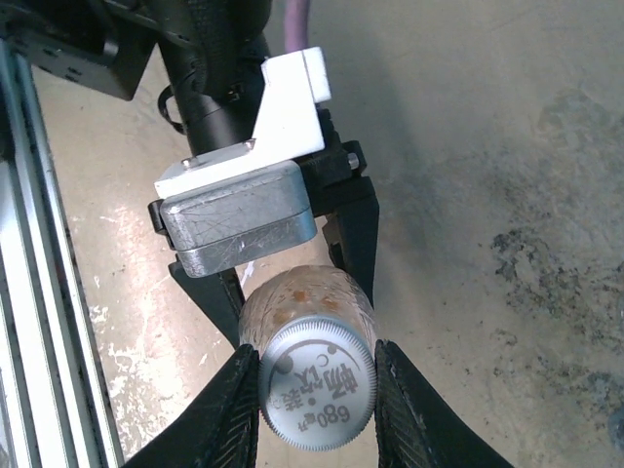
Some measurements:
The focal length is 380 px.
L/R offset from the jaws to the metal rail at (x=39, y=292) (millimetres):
left 260
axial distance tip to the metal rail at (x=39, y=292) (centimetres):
21.4
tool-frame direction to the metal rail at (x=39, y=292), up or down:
down
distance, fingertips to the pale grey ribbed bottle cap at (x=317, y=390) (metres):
0.007
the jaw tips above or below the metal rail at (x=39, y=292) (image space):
below
